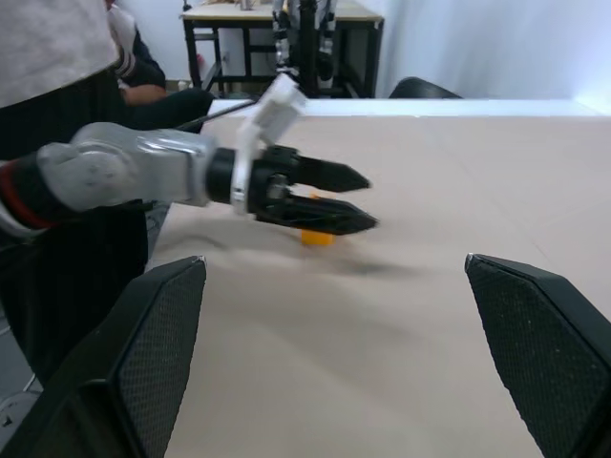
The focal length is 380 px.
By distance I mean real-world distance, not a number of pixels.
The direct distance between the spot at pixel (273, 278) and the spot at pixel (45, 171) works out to 19.1 cm.
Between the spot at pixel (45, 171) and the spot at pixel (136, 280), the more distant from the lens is the spot at pixel (45, 171).
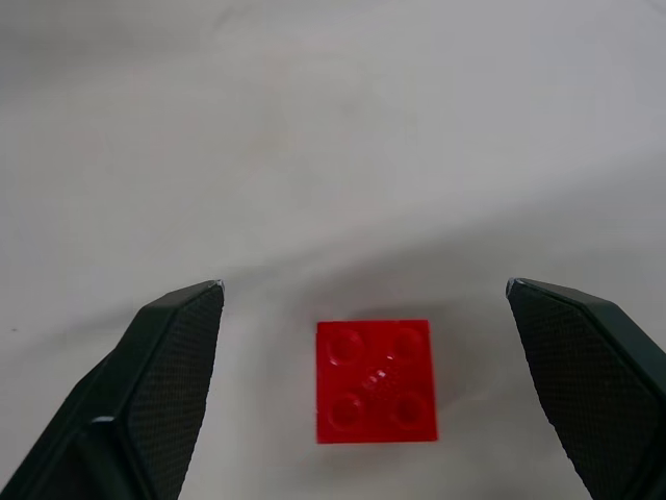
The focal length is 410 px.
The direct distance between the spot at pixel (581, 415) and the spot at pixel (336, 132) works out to 12.7 cm.
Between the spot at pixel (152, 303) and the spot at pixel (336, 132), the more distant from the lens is the spot at pixel (336, 132).
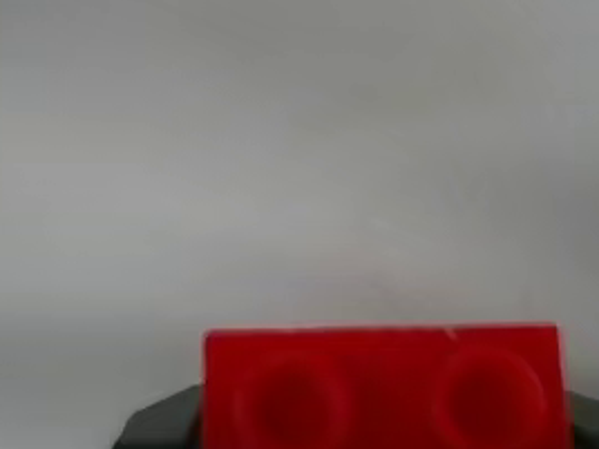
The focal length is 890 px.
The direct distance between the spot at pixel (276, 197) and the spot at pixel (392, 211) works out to 1.5 cm.
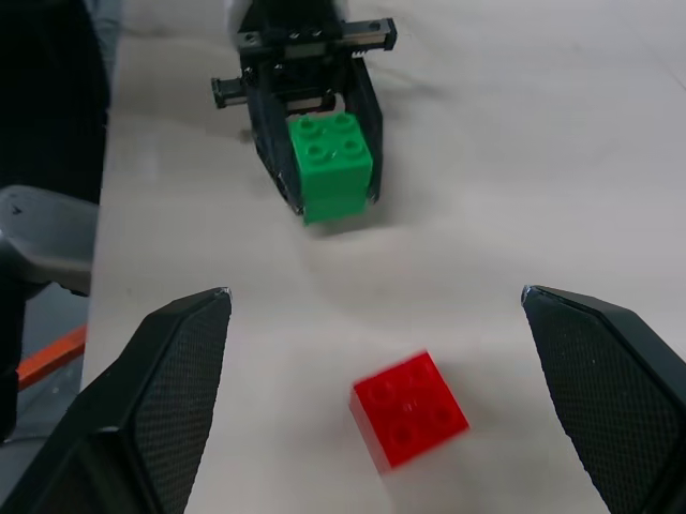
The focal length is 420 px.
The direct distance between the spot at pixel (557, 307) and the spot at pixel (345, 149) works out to 11.8 cm.
